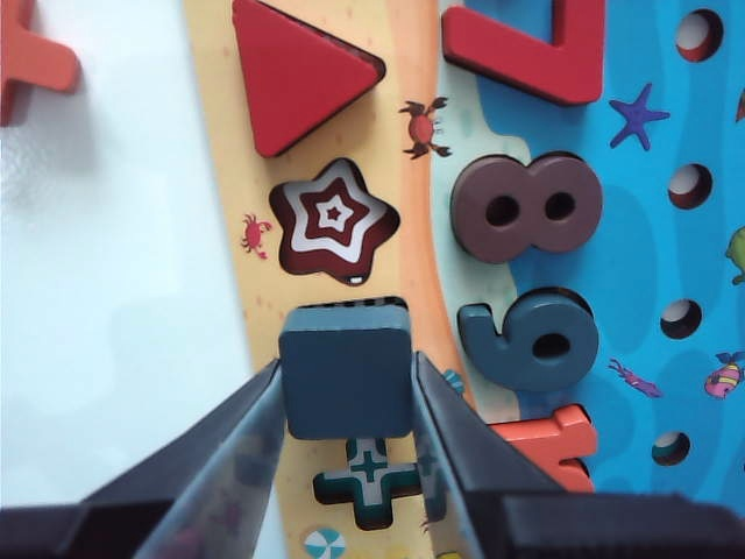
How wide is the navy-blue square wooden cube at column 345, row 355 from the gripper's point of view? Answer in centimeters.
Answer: I'd put it at 3 cm.
